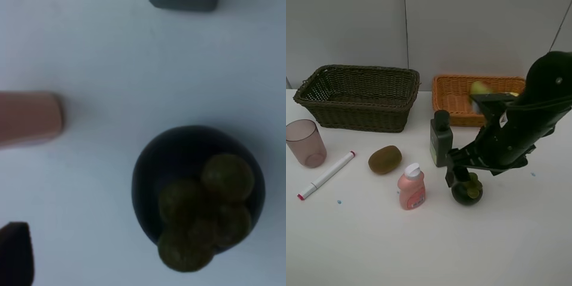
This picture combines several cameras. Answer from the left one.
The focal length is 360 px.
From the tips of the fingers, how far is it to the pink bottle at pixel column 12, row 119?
9.3 centimeters

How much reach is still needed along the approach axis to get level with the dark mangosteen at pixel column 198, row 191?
2.8 centimeters

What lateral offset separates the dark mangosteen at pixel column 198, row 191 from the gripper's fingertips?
right by 1.3 centimeters

